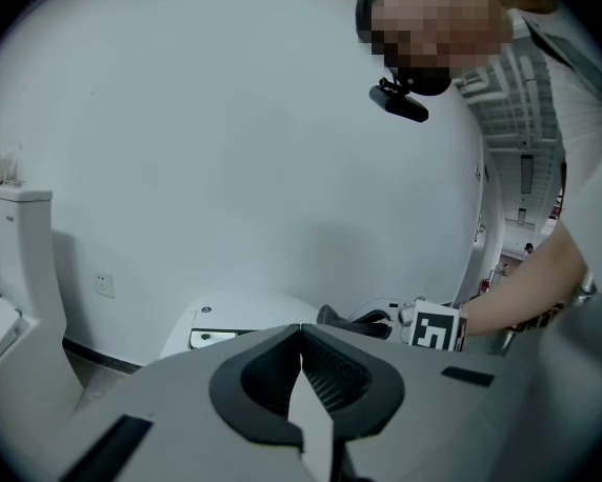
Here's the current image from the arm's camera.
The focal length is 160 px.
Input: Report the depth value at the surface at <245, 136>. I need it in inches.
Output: 15 inches
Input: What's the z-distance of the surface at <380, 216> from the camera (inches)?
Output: 22 inches
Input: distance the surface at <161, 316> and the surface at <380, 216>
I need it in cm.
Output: 83 centimetres
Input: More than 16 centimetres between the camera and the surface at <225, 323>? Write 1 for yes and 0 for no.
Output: 1
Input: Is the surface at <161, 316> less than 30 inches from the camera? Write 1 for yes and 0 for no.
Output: 1
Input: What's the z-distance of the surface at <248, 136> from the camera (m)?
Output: 0.37 metres
